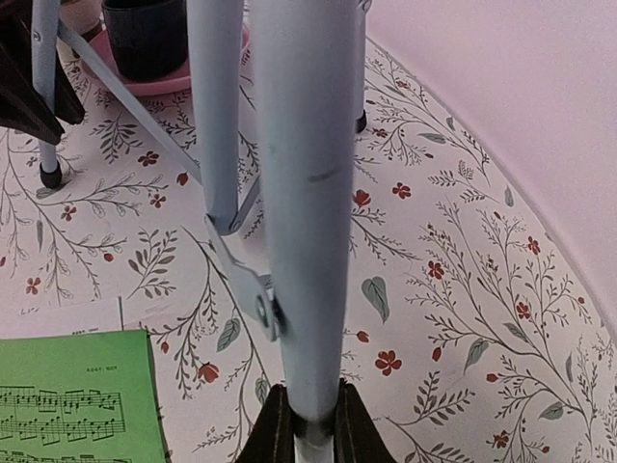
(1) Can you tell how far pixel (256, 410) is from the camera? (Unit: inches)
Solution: roughly 6.5 in
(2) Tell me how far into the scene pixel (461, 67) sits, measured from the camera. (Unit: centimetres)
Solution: roughly 34.1 cm
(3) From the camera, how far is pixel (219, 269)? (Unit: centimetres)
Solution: roughly 20.6 cm
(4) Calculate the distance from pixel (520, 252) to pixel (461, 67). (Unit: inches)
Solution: roughly 9.3 in
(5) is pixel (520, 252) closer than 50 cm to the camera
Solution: yes
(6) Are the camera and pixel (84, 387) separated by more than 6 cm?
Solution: yes
